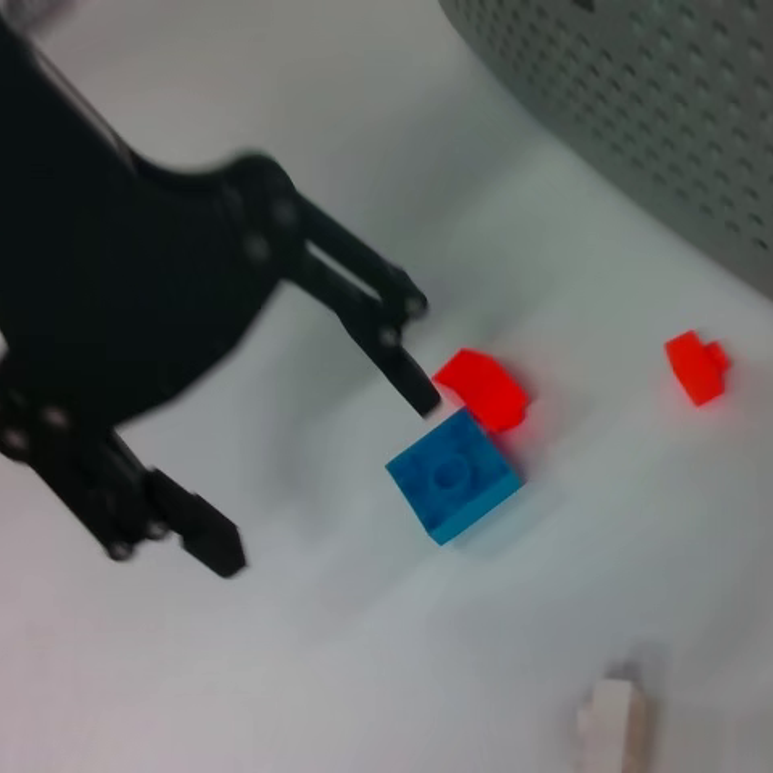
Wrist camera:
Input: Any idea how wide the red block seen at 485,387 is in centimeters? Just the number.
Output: 1.7
